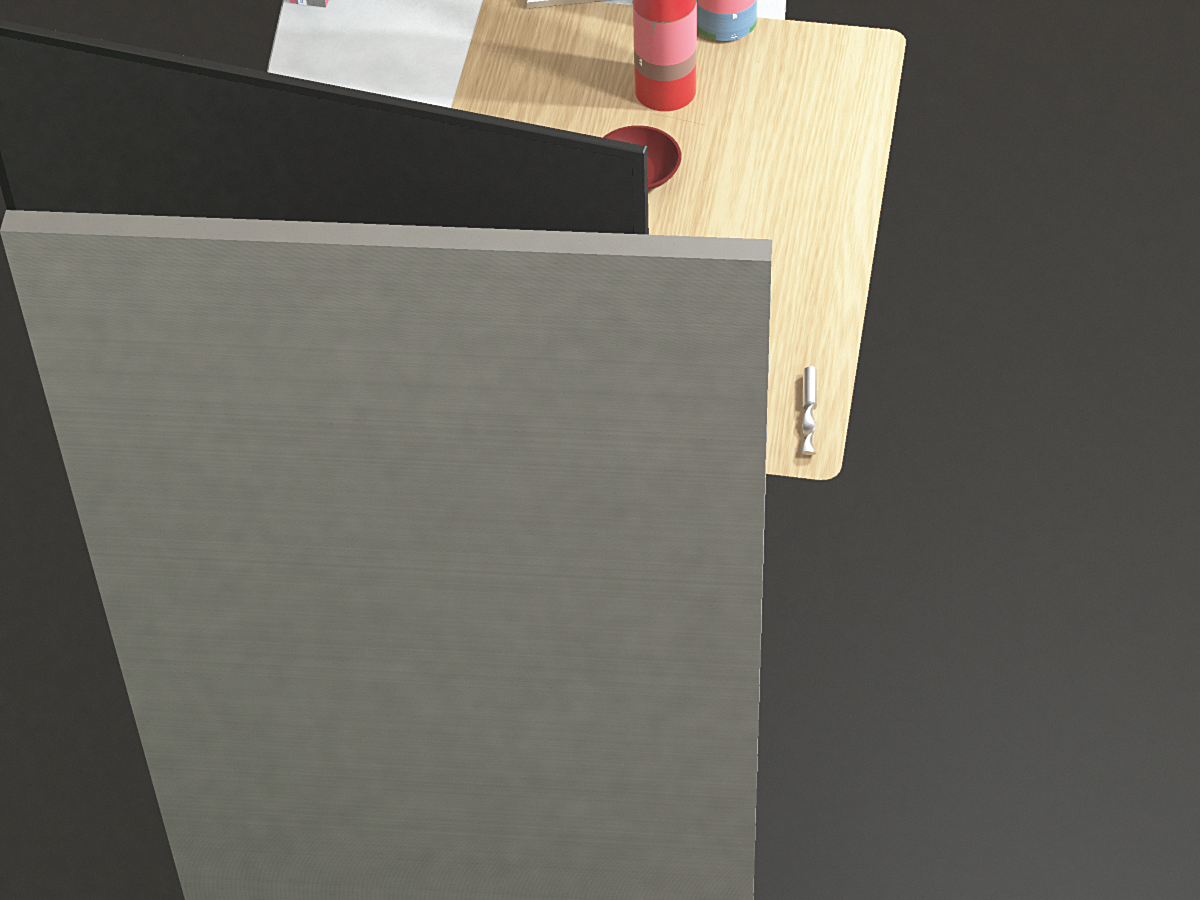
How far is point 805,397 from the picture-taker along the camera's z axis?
247.1 cm

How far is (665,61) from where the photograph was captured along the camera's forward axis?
2.67m

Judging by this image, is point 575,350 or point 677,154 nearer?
point 575,350

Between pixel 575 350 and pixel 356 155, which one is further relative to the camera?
pixel 356 155

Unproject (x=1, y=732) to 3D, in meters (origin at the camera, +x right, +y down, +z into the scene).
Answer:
(-0.676, 0.319, 3.174)

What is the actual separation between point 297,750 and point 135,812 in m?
0.76

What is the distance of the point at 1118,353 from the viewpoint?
348.7 centimetres

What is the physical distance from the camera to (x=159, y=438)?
2.08 meters

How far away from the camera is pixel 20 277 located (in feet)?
6.42

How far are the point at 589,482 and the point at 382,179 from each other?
276 millimetres

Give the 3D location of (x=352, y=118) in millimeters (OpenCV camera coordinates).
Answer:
(-182, -244, 2066)

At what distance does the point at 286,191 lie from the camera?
2151 mm

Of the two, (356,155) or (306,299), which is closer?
(306,299)

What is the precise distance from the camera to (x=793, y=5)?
3.91 metres

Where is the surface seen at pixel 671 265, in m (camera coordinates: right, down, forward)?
(0.048, -0.124, 1.894)

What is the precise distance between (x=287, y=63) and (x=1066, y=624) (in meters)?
1.12

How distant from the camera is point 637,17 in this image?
2647 mm

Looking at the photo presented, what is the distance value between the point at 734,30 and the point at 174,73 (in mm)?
824

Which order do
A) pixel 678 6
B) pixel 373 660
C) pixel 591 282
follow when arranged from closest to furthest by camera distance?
pixel 591 282, pixel 373 660, pixel 678 6

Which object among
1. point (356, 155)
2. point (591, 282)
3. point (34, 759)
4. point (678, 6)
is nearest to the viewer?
point (591, 282)

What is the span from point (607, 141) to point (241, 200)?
0.33 meters

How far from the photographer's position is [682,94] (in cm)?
271.0

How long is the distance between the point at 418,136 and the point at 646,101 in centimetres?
69.3
